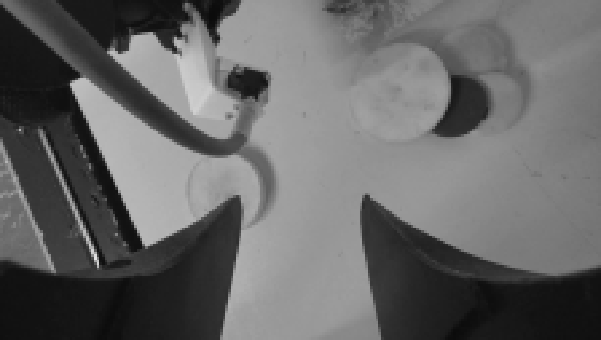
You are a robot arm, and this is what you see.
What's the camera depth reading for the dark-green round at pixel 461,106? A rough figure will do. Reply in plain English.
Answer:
The distance between the camera and the dark-green round at pixel 461,106 comes out to 0.25 meters.
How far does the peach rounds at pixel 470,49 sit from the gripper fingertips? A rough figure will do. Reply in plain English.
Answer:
Distance from the fingertips to the peach rounds at pixel 470,49: 0.22 meters.
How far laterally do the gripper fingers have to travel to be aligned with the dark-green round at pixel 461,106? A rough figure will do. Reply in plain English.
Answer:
Laterally, the dark-green round at pixel 461,106 lies away from the gripper tips by 0.13 meters right.
